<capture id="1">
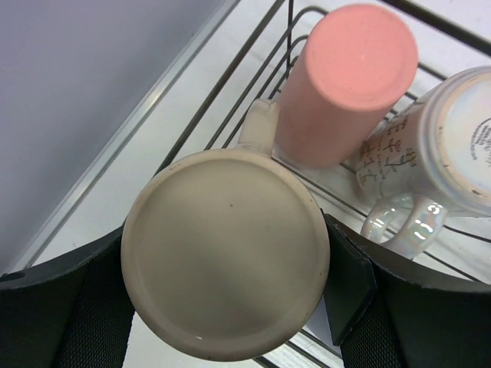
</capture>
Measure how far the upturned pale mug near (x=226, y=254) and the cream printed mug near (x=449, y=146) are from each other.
13.8 cm
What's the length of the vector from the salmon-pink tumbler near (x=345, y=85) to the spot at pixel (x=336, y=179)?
15.5 cm
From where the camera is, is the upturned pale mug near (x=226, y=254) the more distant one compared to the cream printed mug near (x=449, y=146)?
no
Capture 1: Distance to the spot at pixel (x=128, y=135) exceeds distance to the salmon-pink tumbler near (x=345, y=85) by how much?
16.2 cm
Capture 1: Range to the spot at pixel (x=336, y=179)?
30.2 cm
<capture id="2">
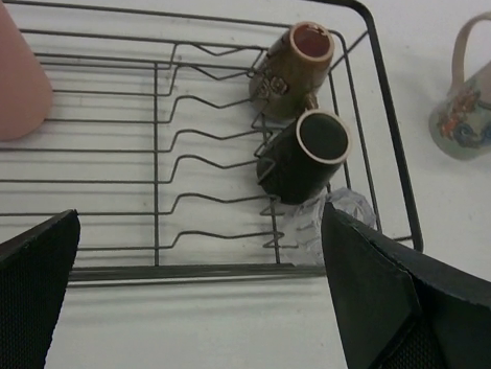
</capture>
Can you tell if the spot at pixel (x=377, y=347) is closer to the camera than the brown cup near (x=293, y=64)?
yes
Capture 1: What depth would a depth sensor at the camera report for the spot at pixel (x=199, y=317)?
10.2 cm
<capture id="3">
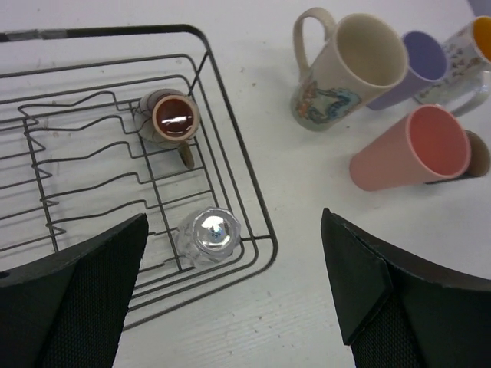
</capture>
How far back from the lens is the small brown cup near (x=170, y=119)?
27.7 cm
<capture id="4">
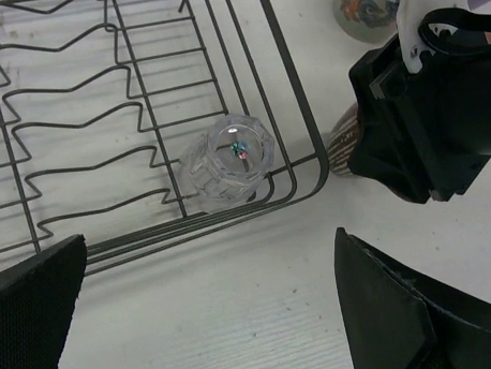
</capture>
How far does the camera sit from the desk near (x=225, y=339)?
33.4 cm
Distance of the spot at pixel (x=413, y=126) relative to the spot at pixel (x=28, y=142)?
28.4 cm
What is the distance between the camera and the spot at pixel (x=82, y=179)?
33.4 cm
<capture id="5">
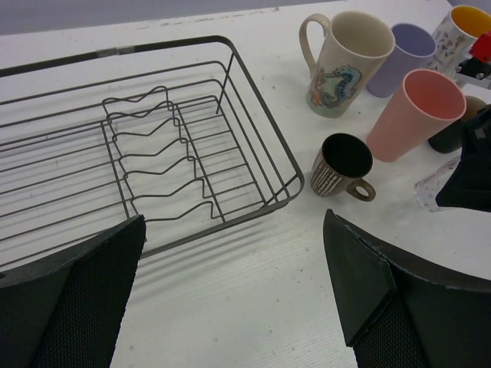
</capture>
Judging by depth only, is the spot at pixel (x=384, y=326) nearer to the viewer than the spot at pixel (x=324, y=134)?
yes
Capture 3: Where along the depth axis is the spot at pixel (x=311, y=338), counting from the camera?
36.4 cm
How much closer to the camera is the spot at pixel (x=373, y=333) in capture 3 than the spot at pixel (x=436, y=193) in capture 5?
27.4 cm
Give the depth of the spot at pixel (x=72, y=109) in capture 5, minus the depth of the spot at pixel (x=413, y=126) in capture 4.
20.3 cm
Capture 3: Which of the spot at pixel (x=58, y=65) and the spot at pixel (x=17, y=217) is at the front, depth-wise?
the spot at pixel (x=17, y=217)
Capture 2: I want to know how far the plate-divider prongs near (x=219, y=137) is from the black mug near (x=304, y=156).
12.7 cm
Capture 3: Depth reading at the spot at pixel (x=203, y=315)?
33.8 cm
